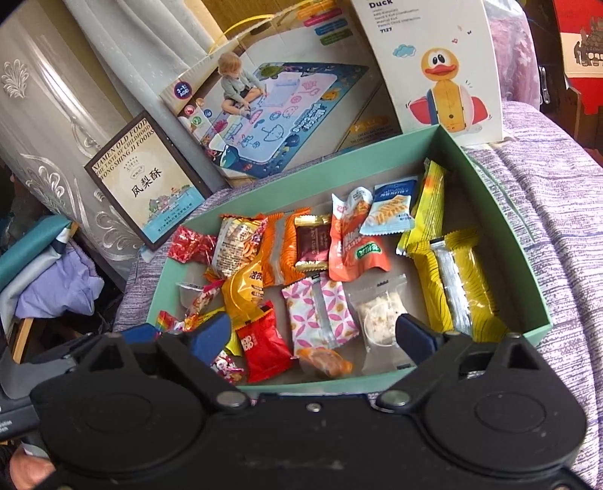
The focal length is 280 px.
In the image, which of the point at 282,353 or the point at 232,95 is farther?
the point at 232,95

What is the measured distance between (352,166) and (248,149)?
200 mm

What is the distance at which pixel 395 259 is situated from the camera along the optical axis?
0.829ft

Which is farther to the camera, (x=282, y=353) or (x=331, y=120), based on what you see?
(x=331, y=120)

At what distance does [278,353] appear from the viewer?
23.6cm

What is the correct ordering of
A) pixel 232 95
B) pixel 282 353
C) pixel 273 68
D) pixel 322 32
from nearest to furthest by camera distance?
pixel 282 353 < pixel 322 32 < pixel 273 68 < pixel 232 95

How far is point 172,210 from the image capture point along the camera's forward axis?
0.485 m

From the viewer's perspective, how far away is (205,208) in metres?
0.481

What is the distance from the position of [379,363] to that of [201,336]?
0.463 feet

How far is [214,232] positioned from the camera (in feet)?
1.291

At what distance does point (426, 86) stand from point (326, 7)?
16.1 cm

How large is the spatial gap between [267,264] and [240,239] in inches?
1.79

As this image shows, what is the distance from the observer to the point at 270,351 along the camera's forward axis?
23.9 cm

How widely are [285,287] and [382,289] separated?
0.108 m

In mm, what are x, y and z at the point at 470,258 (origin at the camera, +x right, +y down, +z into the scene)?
(126, 8, 199)

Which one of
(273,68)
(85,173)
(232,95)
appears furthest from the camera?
(85,173)

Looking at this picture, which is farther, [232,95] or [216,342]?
[232,95]

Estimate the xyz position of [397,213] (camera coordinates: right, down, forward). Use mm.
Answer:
(78, -32, 248)

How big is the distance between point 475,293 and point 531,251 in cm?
8.1

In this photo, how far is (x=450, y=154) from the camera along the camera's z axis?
0.844ft

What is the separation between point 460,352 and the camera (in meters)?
0.071

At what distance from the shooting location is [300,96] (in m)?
0.354

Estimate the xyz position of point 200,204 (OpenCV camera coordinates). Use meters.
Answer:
(-0.211, -0.084, 0.497)
